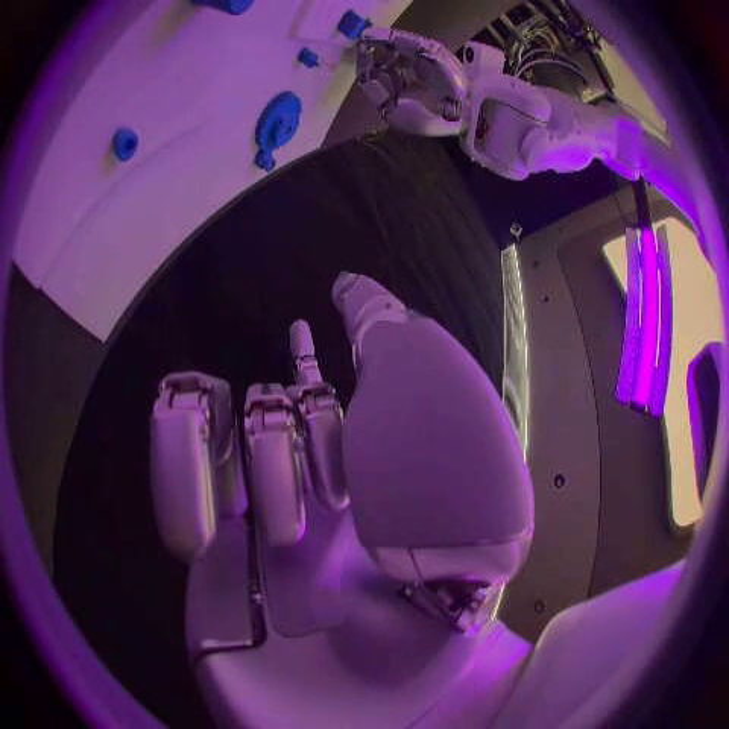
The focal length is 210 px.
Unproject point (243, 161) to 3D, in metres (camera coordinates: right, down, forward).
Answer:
(-0.127, -0.178, 0.165)

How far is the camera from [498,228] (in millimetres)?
2068

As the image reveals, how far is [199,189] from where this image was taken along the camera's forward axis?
0.136m

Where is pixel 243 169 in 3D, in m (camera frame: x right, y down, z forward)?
(-0.132, -0.178, 0.175)

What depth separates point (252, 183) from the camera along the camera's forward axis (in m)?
0.208

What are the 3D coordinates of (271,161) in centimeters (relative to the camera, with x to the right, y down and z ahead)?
(-10.4, -19.0, 18.6)

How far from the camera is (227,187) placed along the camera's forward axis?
0.563 ft

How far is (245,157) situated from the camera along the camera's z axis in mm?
162

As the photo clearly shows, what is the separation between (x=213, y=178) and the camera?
0.143 meters

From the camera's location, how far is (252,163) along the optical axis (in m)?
0.180

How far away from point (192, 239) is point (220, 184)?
59 mm

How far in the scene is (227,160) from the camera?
5.58 inches

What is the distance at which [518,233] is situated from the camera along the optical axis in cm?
193.7
